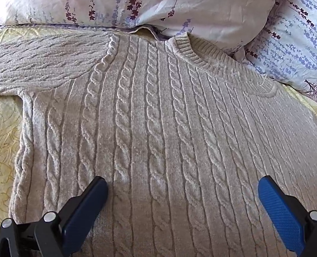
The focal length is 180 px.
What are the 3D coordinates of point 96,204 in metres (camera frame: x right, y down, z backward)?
(-0.036, 0.043, -0.092)

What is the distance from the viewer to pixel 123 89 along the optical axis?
17.4 cm

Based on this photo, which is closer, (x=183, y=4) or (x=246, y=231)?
(x=246, y=231)

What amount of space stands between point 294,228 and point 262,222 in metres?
0.079

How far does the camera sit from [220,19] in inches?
9.14

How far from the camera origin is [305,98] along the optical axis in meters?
0.347

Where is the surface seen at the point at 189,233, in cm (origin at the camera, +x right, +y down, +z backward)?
(1.8, 6.9, -10.4)

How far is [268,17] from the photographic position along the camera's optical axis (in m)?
0.277

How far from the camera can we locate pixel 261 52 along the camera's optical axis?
0.306 m

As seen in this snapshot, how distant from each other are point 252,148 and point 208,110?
0.209ft

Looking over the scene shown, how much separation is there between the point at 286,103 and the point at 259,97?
0.081 metres

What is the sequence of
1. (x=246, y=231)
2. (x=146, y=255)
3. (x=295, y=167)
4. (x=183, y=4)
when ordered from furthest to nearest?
(x=183, y=4) → (x=295, y=167) → (x=246, y=231) → (x=146, y=255)

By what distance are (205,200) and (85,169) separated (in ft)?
0.290

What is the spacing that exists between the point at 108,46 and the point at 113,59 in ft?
0.107

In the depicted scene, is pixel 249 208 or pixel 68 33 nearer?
pixel 249 208

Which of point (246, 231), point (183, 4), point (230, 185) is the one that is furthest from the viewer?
point (183, 4)

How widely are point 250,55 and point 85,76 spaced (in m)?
0.329

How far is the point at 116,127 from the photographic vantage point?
141 mm

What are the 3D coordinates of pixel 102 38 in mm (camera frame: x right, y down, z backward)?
(-81, -123, -221)

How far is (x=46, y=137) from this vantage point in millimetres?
112

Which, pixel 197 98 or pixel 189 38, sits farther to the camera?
pixel 189 38

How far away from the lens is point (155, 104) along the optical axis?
0.172 m

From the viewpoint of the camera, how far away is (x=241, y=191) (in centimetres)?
13.4
